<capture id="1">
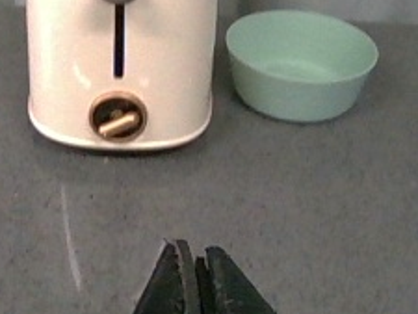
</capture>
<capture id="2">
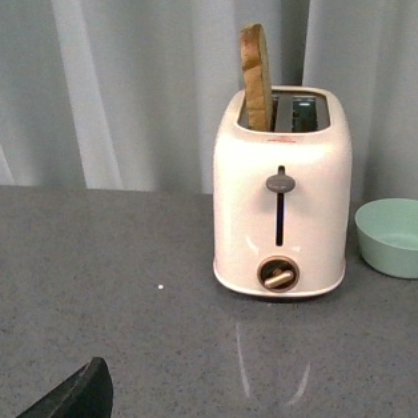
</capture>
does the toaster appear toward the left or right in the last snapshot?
right
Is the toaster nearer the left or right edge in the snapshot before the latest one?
left
